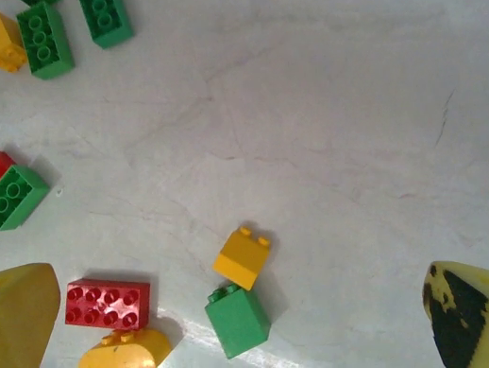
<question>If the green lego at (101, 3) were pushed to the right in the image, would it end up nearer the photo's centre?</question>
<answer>yes</answer>
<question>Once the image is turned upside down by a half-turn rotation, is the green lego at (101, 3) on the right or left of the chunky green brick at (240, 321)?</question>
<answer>right</answer>
